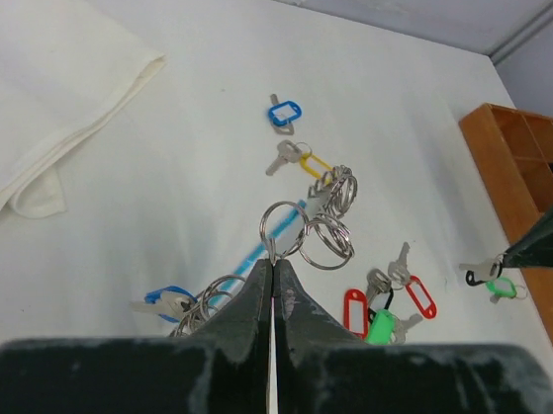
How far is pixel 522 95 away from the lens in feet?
2.436

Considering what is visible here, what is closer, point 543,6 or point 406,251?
point 406,251

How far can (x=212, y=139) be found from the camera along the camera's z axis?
36.1 cm

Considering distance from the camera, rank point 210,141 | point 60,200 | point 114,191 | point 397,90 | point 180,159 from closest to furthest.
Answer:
point 60,200 → point 114,191 → point 180,159 → point 210,141 → point 397,90

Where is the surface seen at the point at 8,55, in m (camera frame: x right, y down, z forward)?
(-0.203, -0.115, 0.294)

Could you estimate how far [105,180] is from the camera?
0.298 meters

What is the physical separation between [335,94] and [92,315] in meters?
0.361

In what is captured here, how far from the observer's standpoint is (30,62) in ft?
0.984

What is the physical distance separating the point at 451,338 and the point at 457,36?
56.2cm

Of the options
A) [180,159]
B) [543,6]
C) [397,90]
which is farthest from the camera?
[543,6]

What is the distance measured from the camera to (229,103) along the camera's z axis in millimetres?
390

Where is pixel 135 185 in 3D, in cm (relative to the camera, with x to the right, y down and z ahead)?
(-11.2, -1.7, 30.8)

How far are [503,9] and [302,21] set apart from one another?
40.6 centimetres

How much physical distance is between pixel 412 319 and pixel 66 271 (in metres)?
0.309

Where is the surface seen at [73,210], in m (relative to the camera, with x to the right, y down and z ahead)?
(-0.146, 0.003, 0.277)

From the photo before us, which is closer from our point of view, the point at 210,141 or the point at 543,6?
the point at 210,141

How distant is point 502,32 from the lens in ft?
2.378

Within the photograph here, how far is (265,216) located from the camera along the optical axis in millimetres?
344

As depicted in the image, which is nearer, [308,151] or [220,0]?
[308,151]

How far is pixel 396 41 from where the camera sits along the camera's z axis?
60.0 centimetres

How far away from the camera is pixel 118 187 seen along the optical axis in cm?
30.0

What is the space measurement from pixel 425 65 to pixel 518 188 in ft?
0.790

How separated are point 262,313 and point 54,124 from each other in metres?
0.272
